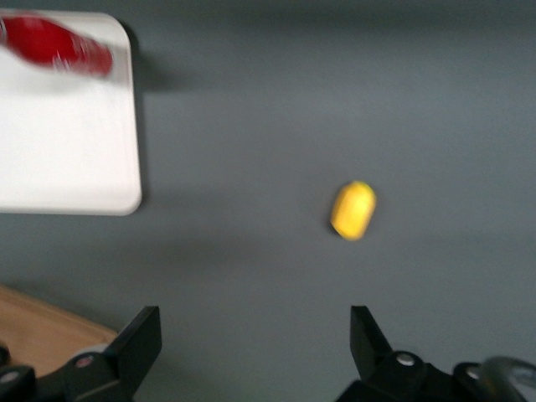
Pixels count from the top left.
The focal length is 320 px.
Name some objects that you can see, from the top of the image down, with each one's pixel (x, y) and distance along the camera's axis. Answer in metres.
red bottle: [38, 40]; 0.312 m
white tray: [69, 142]; 0.457 m
yellow cylindrical object: [354, 205]; 0.445 m
brown wooden board: [40, 335]; 0.442 m

